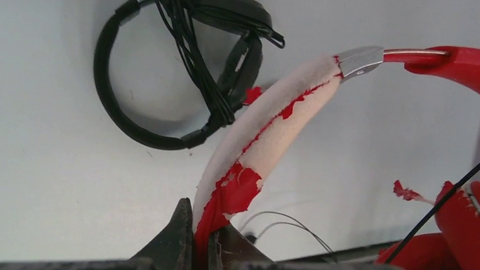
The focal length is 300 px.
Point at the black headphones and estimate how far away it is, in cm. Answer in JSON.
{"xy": [239, 17], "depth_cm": 29.5}
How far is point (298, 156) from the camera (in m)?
0.430
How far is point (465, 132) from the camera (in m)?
0.542
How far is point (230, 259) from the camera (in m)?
0.078
